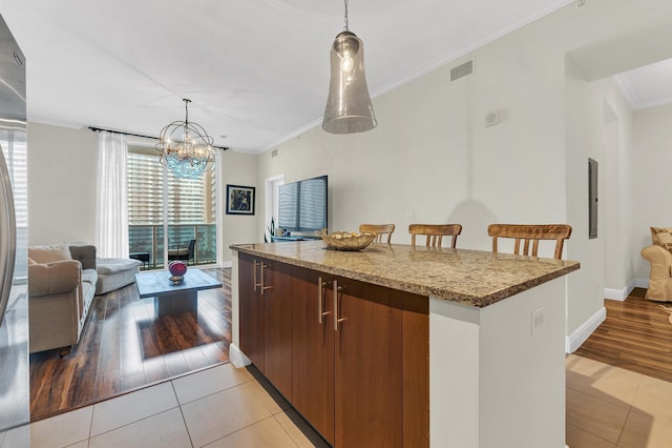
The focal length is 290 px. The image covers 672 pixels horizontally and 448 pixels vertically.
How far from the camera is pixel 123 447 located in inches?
56.1

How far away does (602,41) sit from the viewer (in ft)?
6.74

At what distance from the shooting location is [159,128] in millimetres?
5180

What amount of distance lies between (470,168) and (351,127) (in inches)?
53.8

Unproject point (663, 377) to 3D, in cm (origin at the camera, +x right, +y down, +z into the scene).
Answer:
(222, 104, 198)

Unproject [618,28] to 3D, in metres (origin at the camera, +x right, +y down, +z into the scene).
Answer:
(1.91, -1.31, 1.96)

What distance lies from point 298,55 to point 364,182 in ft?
5.61

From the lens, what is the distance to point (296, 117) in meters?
4.66

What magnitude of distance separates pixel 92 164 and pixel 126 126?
0.92m

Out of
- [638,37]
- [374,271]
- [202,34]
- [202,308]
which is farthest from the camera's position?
[202,308]

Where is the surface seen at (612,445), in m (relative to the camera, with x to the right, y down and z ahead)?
(1.35, 1.08, 1.42)

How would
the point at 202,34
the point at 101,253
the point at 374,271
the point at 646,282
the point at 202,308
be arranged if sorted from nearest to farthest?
the point at 374,271
the point at 202,34
the point at 202,308
the point at 646,282
the point at 101,253

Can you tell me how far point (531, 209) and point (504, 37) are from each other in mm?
1498

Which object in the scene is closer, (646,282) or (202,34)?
(202,34)

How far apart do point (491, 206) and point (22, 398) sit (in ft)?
10.2

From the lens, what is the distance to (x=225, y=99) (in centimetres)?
394

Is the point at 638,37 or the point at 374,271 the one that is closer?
the point at 374,271

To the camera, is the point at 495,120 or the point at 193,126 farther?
the point at 193,126

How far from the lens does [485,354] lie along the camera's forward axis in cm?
77

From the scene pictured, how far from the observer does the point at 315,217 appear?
466cm

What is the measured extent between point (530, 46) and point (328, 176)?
2.89m

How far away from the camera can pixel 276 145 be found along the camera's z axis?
20.2 ft

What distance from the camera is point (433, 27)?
2.50 meters
